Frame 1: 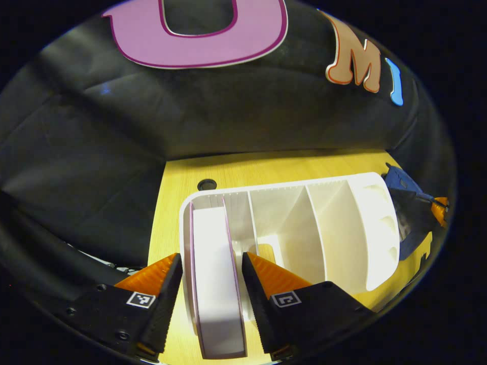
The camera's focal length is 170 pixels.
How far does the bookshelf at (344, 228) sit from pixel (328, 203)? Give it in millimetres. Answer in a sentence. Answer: The real-world distance between pixel (328, 203) and the bookshelf at (344, 228) is approximately 61 mm.
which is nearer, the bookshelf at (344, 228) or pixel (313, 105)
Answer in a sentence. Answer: In the comparison between the bookshelf at (344, 228) and pixel (313, 105), the closer to the camera is the bookshelf at (344, 228).
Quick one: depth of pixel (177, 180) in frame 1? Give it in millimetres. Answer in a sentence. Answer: The z-distance from the camera to pixel (177, 180) in frame 1 is 433 mm.
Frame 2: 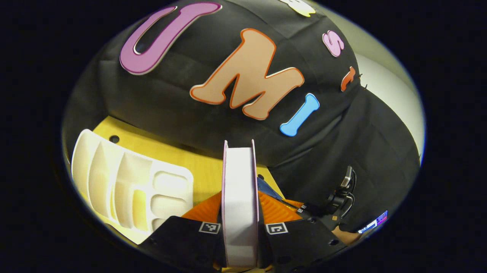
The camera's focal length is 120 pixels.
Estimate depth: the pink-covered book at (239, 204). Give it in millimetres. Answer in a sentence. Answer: By my estimate, the pink-covered book at (239, 204) is 94 mm from the camera.
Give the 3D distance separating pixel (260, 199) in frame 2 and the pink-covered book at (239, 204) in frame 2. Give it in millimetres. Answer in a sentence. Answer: Taking depth into account, pixel (260, 199) in frame 2 and the pink-covered book at (239, 204) in frame 2 are 29 mm apart.
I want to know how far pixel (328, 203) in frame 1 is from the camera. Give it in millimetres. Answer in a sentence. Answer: Relative to the camera, pixel (328, 203) in frame 1 sits at a depth of 265 mm.
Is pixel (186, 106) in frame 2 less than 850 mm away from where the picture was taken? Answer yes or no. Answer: yes
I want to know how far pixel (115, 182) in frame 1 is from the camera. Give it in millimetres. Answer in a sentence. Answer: The camera is separated from pixel (115, 182) in frame 1 by 317 mm.
